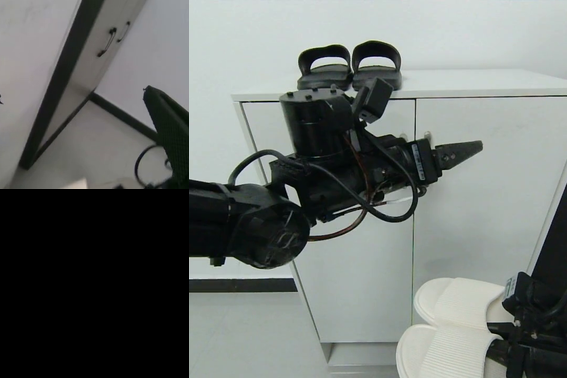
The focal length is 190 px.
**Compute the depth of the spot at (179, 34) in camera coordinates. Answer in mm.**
Approx. 952 mm

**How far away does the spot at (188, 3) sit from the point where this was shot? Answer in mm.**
Approx. 895 mm

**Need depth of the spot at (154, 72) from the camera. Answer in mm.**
Approx. 1048 mm

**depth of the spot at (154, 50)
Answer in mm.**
Approx. 1002 mm

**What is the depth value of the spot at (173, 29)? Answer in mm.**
Approx. 950 mm

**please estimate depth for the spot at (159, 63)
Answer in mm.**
Approx. 1024 mm

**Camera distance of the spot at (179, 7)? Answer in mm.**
Approx. 912 mm

